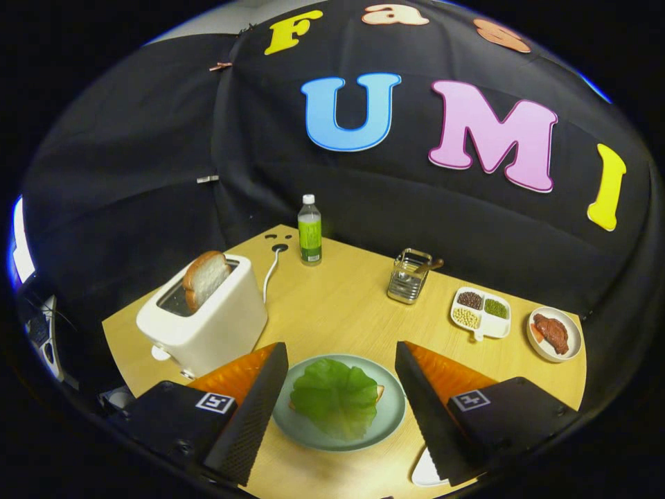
Checking: how far is the white toaster @ x=206, y=320 from my camera right now? No need to be exact. Say it as you would aloud.
=> nine inches
Distance of the bread slice @ x=206, y=277 from the lens? No need to be exact. Say it as you would aloud.
=> ten inches
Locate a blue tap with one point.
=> no blue tap in view
Is a green-labelled bottle visible? Return a boolean.
=> true
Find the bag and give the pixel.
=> not in view
Given the pale green plate @ x=390, y=423 and point x=235, y=253, return the one closer to the camera.
=> the pale green plate @ x=390, y=423
Give the depth of point x=333, y=294 relative to the camera. No need to be exact. Say it as you would aloud.
=> twenty inches
